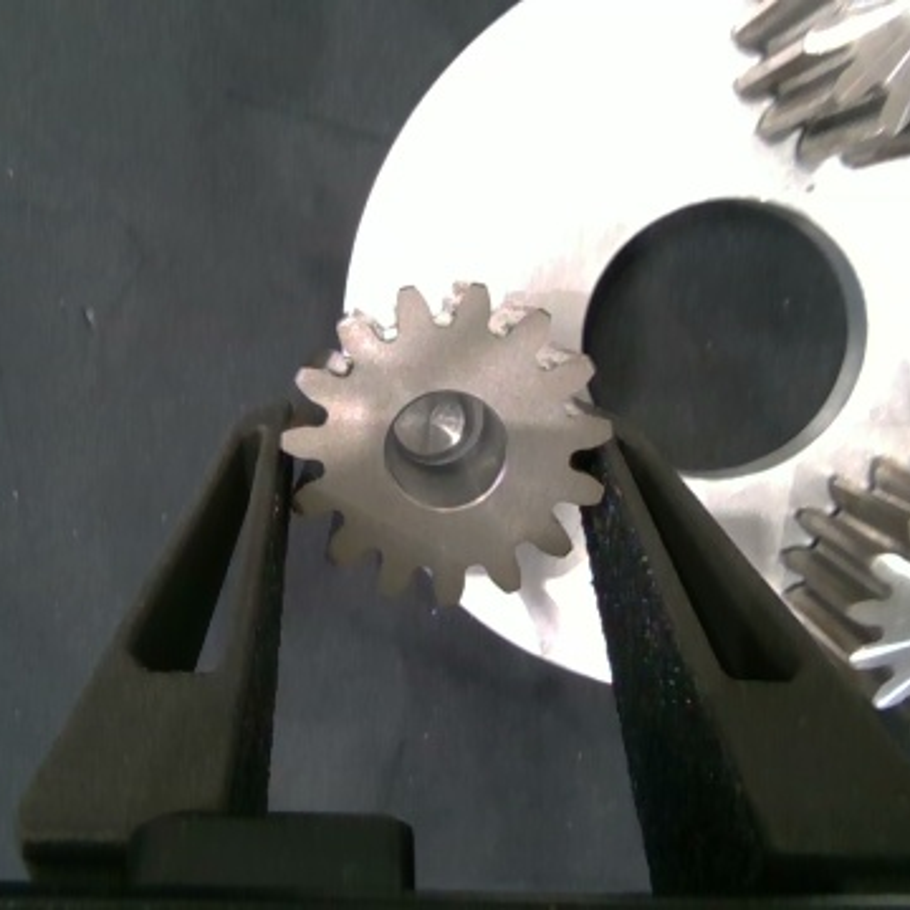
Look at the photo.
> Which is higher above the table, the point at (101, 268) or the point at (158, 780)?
point at (158, 780)
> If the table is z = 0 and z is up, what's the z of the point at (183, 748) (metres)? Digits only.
0.100
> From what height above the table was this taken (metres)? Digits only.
0.163
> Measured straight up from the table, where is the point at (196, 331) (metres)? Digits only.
0.000
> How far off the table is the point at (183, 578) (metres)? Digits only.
0.079
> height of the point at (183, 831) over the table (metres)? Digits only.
0.109
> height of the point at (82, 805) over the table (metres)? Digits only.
0.105
